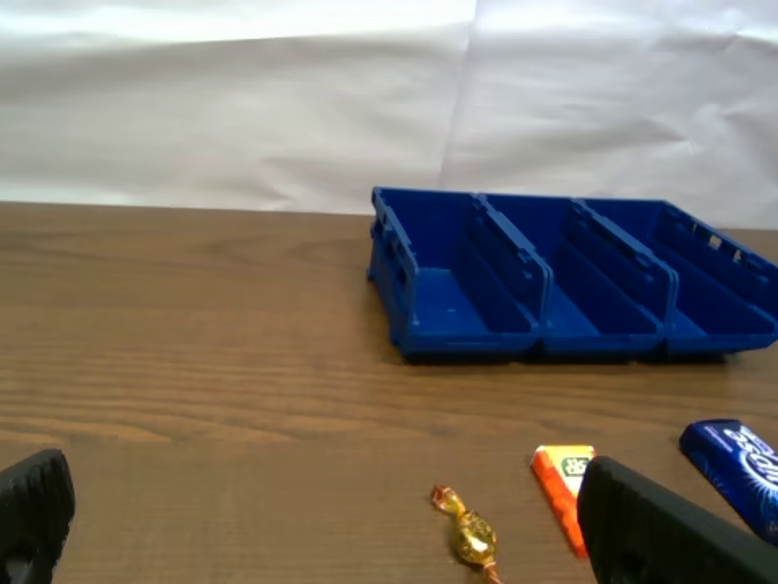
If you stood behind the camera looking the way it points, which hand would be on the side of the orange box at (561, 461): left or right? right
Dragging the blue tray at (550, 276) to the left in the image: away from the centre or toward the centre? toward the centre
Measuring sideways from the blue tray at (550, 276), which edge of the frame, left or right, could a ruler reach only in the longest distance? left
